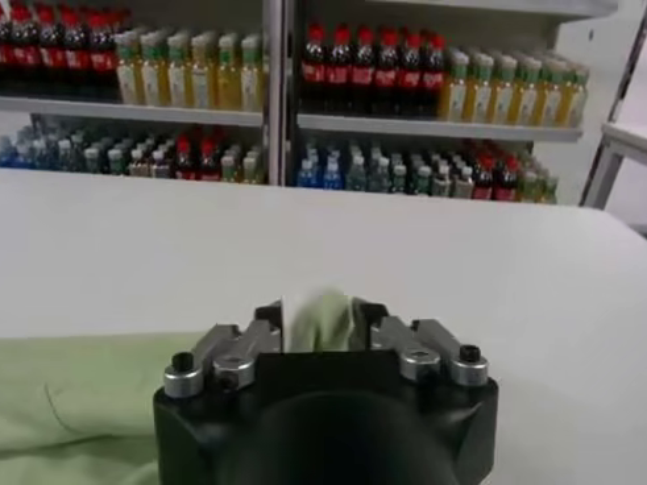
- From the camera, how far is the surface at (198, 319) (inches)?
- 13.3 in.
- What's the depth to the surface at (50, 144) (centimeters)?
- 140.7 cm.
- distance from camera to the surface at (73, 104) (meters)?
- 1.294 m.
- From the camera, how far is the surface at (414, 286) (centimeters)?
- 40.0 cm.
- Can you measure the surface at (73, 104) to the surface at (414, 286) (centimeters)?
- 129.5 cm.
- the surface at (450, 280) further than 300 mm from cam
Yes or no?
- Yes.
